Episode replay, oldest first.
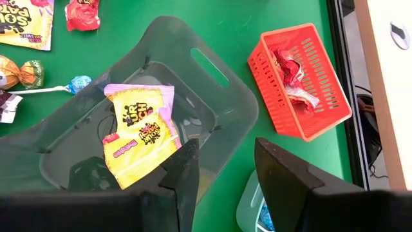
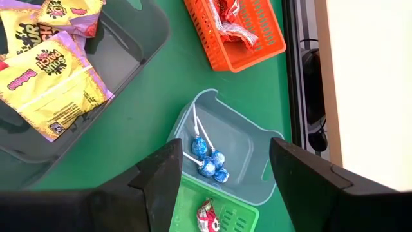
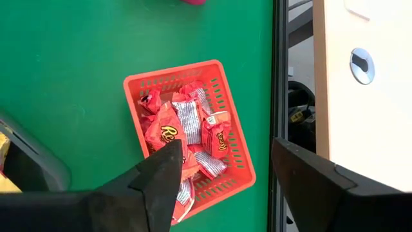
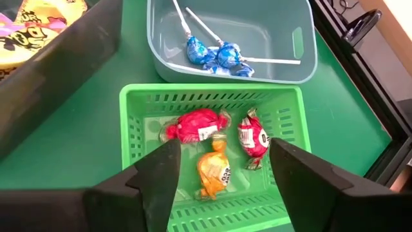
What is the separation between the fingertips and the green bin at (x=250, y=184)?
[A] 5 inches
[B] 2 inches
[A]
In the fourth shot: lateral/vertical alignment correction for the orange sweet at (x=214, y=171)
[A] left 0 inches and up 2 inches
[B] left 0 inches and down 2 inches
[B]
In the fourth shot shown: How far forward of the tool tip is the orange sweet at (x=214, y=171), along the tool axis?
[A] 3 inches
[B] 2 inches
[B]
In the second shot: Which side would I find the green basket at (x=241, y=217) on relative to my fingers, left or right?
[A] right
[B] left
[A]
